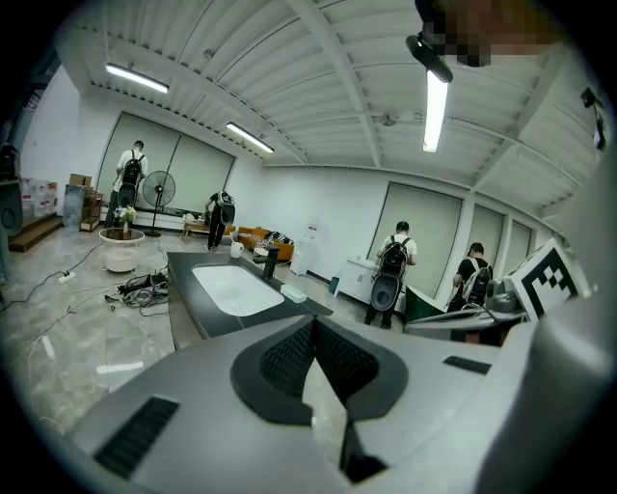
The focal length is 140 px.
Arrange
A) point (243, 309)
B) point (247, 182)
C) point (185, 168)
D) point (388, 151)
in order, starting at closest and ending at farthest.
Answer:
1. point (243, 309)
2. point (388, 151)
3. point (185, 168)
4. point (247, 182)

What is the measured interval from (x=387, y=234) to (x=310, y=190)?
214.8cm

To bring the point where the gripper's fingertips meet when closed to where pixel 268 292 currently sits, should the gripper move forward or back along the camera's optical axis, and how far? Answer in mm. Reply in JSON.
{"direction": "forward", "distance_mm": 568}

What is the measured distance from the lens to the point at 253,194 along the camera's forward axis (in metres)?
4.67

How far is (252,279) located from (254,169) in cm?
489.4

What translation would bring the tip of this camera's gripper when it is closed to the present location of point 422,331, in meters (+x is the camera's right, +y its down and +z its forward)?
(0.117, 0.043, 0.014)

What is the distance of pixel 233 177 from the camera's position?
4.00 meters

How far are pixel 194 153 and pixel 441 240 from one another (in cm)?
620.6

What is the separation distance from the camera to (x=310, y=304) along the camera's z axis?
2.110 feet

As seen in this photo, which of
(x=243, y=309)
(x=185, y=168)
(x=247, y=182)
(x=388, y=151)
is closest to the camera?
(x=243, y=309)

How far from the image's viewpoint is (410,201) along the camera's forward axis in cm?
254.2

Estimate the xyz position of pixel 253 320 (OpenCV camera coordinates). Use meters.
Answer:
(-0.184, 0.243, 0.418)

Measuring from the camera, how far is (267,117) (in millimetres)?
2182

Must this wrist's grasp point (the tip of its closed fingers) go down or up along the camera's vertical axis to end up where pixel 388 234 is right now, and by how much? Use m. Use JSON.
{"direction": "up", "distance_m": 0.259}

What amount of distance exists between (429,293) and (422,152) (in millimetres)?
2569

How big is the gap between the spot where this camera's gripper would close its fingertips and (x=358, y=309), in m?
2.58

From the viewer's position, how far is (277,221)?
411.3cm

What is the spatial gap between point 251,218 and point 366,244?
12.451ft

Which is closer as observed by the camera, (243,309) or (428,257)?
(243,309)

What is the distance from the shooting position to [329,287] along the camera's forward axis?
3.04 metres

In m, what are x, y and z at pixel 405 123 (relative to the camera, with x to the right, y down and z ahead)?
(1.328, -1.698, 1.463)

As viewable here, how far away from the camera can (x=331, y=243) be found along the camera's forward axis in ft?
10.74

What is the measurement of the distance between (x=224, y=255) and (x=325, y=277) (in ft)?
8.69

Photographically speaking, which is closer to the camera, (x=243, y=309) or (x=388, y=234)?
(x=243, y=309)

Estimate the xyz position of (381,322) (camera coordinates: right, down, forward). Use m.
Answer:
(1.073, 1.180, 1.926)

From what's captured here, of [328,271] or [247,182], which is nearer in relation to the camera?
[328,271]

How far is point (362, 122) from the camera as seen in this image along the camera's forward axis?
5.064ft
